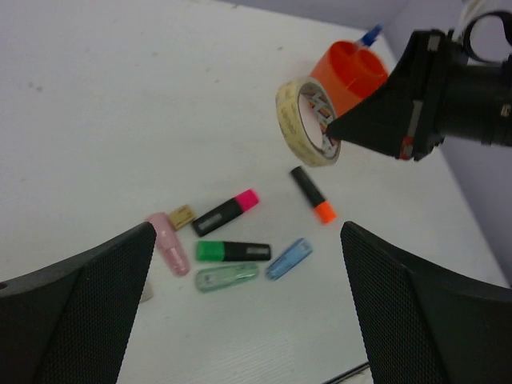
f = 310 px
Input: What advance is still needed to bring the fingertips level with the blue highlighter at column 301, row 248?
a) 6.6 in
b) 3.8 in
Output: a) 6.6 in
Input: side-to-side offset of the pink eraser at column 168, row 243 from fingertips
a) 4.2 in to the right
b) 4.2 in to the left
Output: b) 4.2 in to the left
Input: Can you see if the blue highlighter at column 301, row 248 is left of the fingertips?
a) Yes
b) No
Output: b) No
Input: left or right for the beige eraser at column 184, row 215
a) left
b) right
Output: a) left
